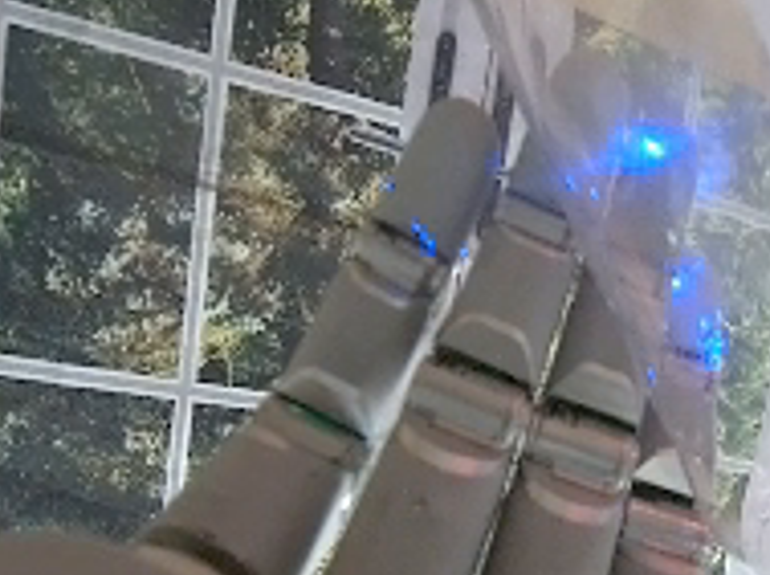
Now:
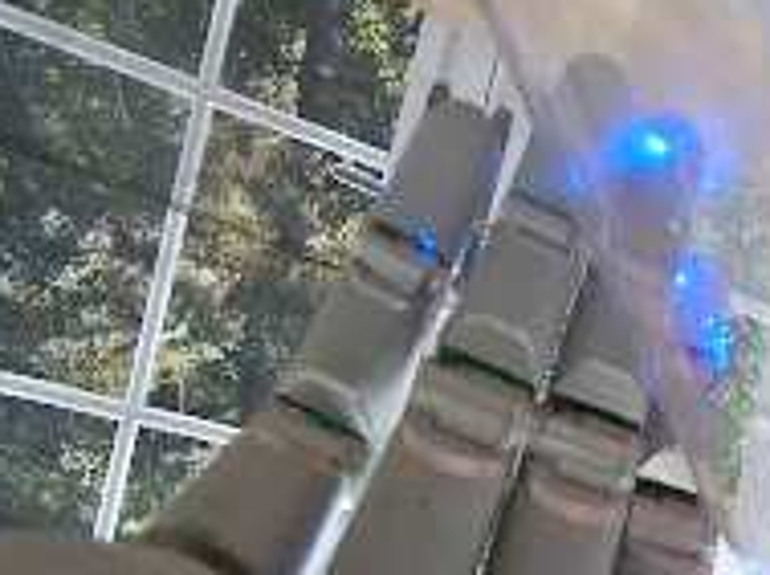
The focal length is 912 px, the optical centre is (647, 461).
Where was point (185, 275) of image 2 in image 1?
[220, 251]
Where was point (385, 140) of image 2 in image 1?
[397, 95]
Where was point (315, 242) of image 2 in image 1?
[341, 206]
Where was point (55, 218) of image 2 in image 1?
[90, 210]
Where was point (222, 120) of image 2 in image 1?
[237, 94]
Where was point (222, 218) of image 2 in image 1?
[248, 191]
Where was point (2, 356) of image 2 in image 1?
[58, 349]
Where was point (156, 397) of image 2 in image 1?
[206, 373]
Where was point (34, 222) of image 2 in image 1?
[72, 216]
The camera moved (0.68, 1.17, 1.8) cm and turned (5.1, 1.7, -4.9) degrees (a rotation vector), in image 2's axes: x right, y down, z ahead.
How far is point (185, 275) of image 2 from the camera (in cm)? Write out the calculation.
In image 1: (220, 251)
Lens distortion: small, but non-square pixels can throw off triangulation
Depth ~ 59.0 cm
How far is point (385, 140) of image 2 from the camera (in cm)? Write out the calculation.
In image 1: (397, 95)
Lens distortion: small, but non-square pixels can throw off triangulation
Depth ~ 62.0 cm
